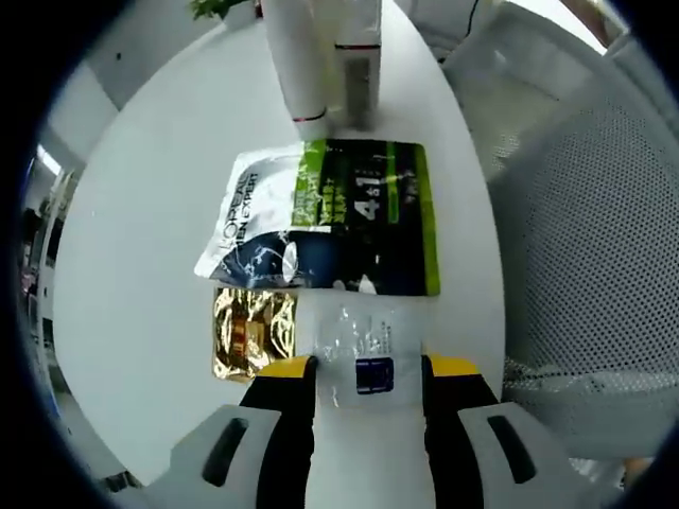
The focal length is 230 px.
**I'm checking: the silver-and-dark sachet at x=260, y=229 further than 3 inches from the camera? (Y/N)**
Y

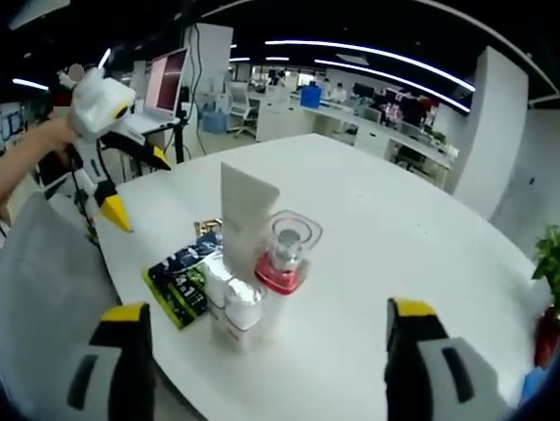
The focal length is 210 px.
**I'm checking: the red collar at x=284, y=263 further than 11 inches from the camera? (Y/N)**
N

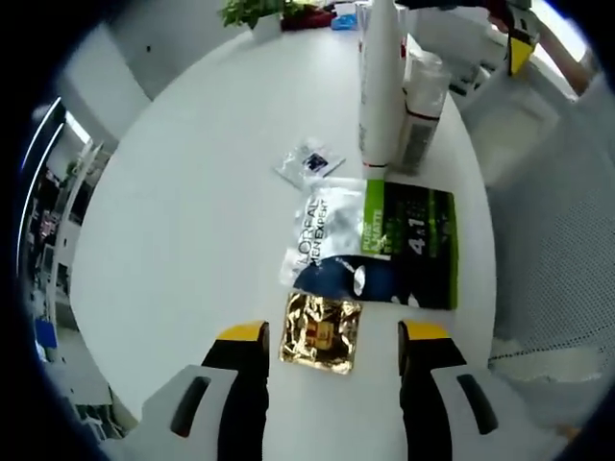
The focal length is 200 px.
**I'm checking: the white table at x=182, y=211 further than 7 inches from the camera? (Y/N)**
Y

